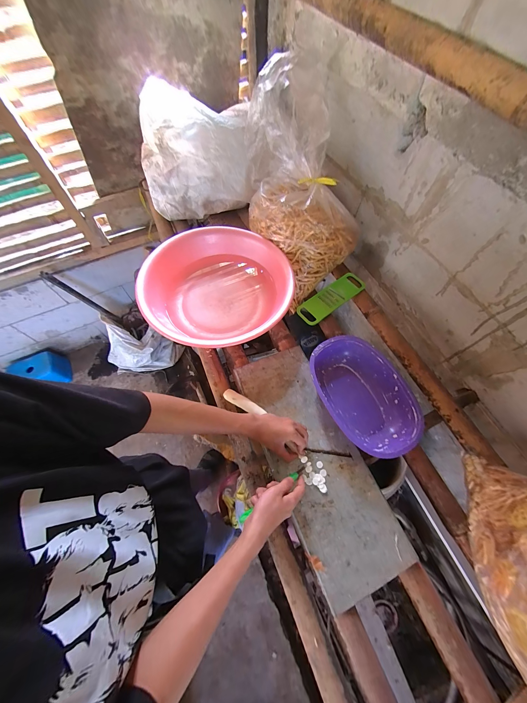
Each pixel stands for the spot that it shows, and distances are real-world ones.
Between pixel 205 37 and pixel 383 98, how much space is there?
0.79m

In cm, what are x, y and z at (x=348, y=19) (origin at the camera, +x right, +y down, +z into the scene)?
(20.4, -79.5, 59.4)

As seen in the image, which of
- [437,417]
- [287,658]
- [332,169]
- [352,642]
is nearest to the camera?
[352,642]

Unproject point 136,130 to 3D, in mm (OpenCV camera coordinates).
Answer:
(-501, -870, 976)

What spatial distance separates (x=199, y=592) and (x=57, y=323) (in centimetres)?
160.6

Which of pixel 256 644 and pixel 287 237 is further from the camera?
pixel 256 644

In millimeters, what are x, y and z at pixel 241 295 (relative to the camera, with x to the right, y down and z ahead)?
(-67, -170, 757)

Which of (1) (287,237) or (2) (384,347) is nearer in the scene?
(1) (287,237)

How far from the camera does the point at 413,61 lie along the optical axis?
508mm

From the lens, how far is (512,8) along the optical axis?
37.3cm

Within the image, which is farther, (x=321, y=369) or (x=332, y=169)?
(x=332, y=169)

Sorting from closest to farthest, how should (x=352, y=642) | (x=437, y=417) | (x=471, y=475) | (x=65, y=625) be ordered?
(x=65, y=625), (x=352, y=642), (x=471, y=475), (x=437, y=417)

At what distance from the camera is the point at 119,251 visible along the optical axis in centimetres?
127.8

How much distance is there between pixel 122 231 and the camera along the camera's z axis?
49.11 inches

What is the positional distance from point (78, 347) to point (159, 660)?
1750 millimetres

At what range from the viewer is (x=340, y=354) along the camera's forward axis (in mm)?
702

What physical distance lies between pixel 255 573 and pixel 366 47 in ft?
6.24

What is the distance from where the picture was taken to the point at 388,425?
0.63 meters

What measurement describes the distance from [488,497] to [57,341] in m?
2.02

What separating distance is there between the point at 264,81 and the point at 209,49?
1.853 ft

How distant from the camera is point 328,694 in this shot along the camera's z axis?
42.8cm

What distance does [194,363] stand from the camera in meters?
1.70

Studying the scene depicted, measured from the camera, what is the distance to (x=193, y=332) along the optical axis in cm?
68.7
